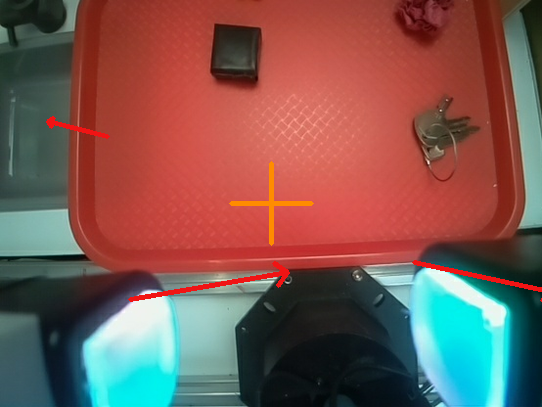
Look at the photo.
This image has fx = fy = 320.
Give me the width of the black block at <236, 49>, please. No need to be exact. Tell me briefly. 4 centimeters or so.
